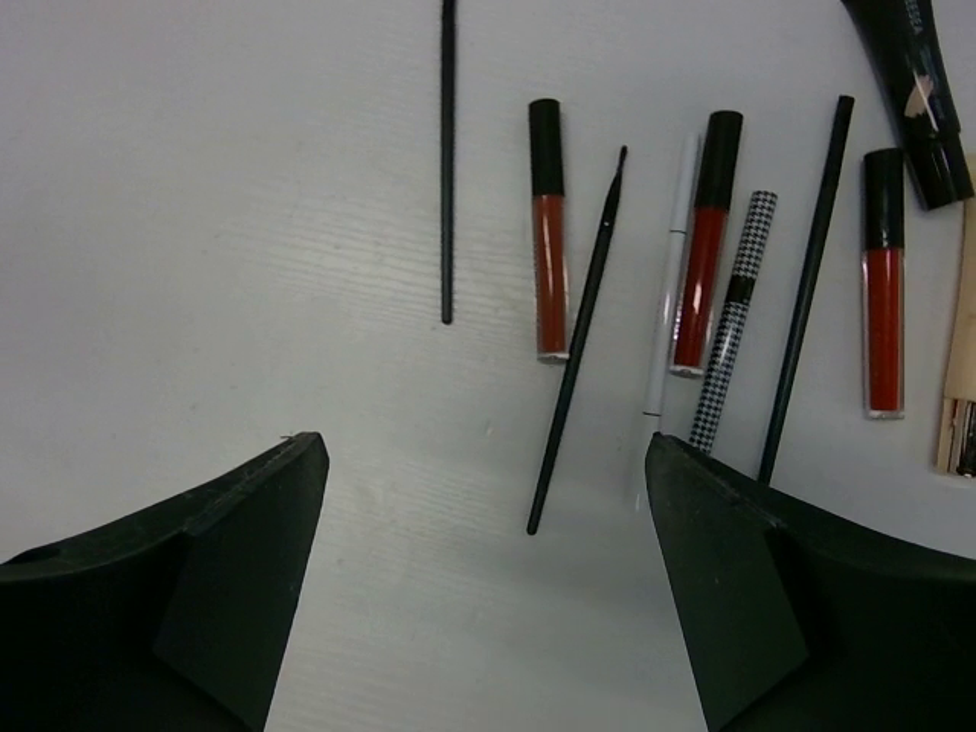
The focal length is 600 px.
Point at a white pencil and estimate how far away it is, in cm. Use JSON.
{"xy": [693, 144], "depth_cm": 23.9}
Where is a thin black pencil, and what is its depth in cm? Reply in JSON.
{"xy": [598, 263], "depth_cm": 24.2}
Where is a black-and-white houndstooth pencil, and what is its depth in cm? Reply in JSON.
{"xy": [760, 214], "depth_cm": 23.4}
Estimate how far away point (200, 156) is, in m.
0.258
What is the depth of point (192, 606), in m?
0.085
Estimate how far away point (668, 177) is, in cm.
24.1
